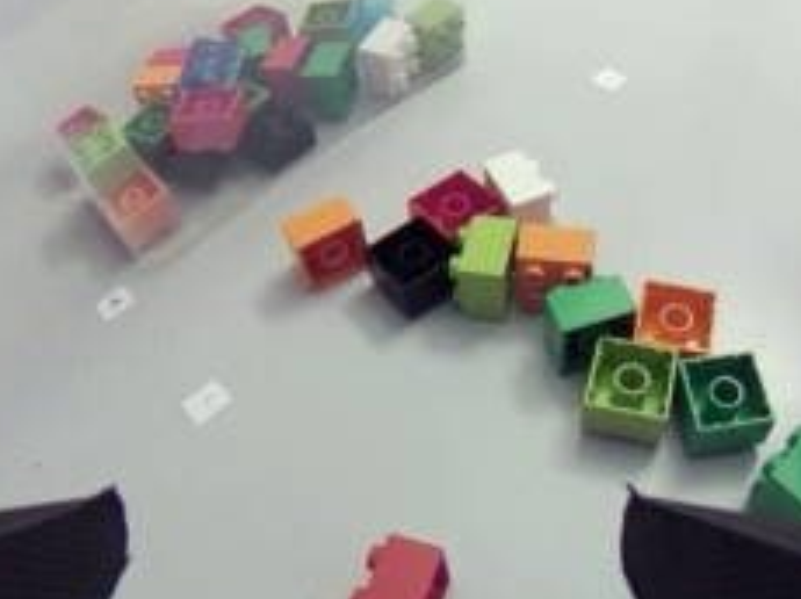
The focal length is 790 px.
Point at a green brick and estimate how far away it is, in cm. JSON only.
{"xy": [593, 304], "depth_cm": 29.2}
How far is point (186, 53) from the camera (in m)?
0.320
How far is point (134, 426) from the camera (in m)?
0.331
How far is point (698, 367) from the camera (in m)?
0.280
